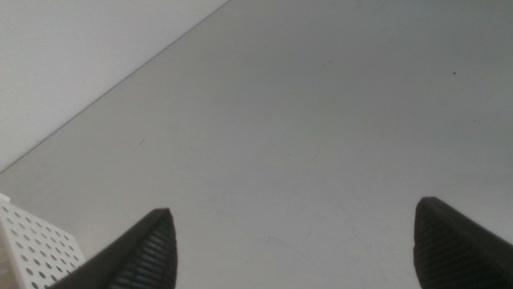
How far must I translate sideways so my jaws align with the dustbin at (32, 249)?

Should be 25.2 centimetres left.

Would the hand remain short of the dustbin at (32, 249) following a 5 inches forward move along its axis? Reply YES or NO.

YES

